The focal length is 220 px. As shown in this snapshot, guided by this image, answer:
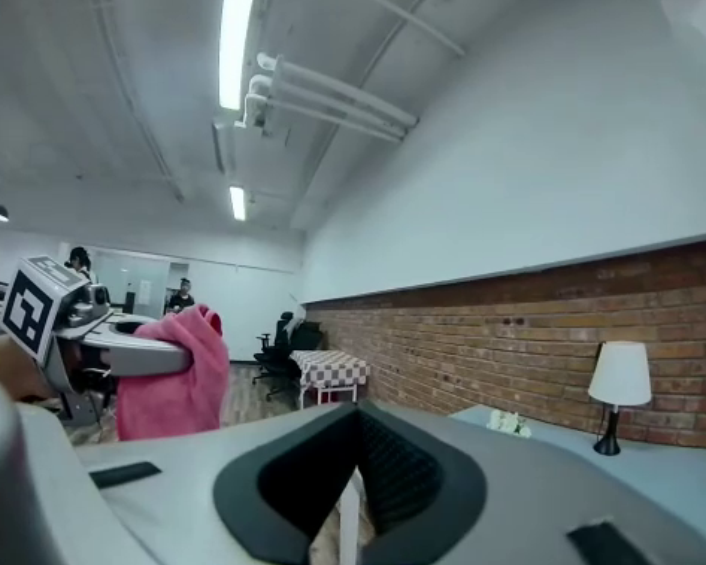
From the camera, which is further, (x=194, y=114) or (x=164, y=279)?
(x=164, y=279)

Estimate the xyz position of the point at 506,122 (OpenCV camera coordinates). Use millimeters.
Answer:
(750, -794, 827)

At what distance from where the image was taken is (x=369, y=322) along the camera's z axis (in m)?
2.15

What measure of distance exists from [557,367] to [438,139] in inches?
57.75

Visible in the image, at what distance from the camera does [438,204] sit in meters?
1.26

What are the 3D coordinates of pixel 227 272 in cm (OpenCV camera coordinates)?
(-253.1, -21.2, 420.9)

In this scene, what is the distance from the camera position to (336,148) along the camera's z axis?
234.3 centimetres

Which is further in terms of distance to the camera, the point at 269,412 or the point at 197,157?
the point at 197,157

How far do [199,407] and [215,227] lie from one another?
499.7cm

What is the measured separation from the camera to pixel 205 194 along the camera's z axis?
12.165ft

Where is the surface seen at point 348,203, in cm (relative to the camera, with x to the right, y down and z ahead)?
(-5.9, -97.4, 266.5)

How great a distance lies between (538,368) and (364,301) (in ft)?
5.53

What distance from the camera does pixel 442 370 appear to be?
124.7cm

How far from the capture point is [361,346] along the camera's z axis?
7.274ft

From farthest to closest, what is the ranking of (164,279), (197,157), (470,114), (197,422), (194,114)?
(164,279), (197,157), (194,114), (470,114), (197,422)

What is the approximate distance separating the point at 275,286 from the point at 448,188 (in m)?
4.07

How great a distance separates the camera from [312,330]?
3.18m

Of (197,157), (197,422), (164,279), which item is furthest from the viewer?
(164,279)

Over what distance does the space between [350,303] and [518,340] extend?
6.372ft

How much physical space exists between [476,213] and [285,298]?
421.2 centimetres

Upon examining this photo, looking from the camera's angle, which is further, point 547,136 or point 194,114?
point 194,114

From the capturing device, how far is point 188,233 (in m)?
3.96

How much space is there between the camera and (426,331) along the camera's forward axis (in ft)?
4.70
